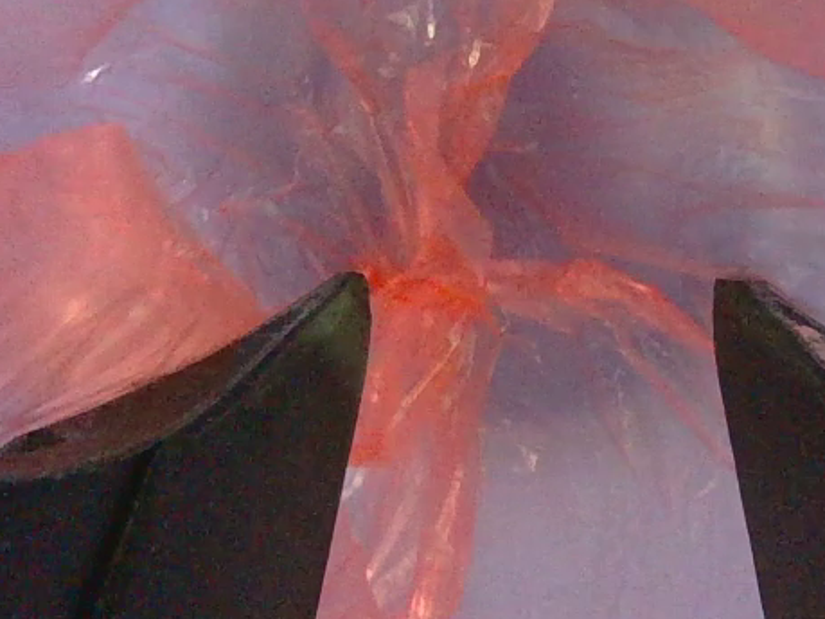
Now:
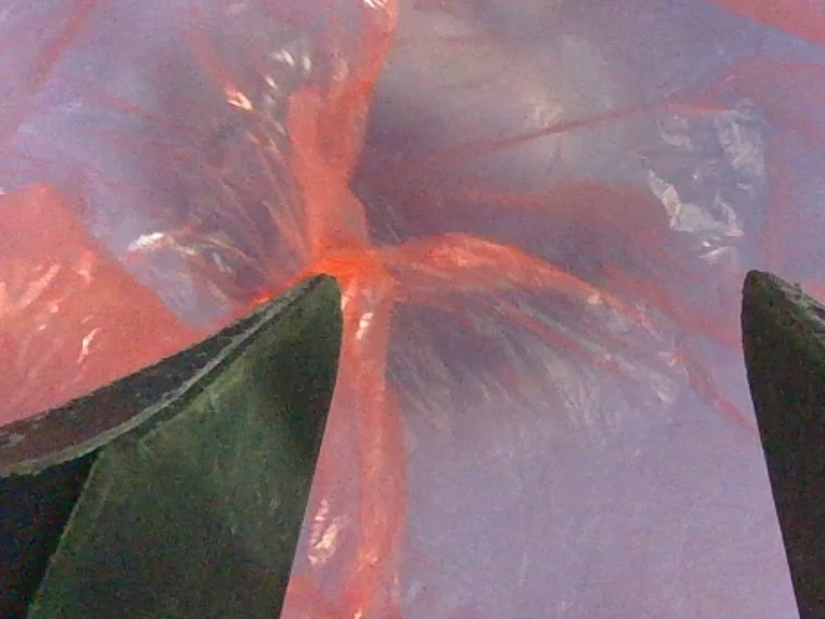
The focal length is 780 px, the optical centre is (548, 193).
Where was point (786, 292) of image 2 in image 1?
on the gripper
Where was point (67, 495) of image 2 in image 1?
on the gripper
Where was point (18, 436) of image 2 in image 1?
on the gripper
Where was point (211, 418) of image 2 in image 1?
on the gripper
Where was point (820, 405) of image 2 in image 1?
on the gripper
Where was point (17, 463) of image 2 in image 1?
on the gripper
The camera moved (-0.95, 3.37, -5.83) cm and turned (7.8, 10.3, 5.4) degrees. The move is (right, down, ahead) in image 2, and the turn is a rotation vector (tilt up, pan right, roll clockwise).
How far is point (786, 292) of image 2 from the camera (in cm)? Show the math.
Match in image 1: it moves with the camera, so can't triangulate
Depth ≈ 12.9 cm
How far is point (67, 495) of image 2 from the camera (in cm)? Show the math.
Match in image 1: it moves with the camera, so can't triangulate
Depth ≈ 6.4 cm
